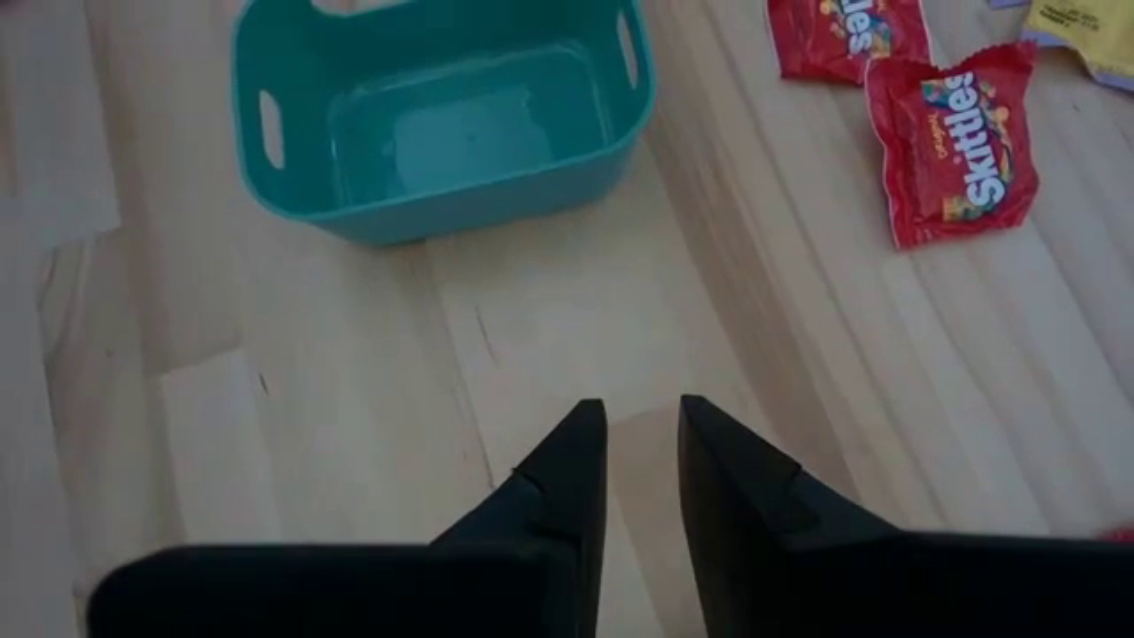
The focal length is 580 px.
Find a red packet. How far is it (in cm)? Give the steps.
Location: (947, 114)
Edges: (951, 70), (971, 234)
Apparent span = sqrt((971 - 951)^2 + (234 - 70)^2) = 165 px
True span ≈ 6.9 cm
Depth = focal length * true span / apparent span = 580 * 6.9 / 165 = 24.3 cm
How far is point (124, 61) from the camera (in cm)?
29.3
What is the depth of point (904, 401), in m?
0.234
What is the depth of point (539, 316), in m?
0.252
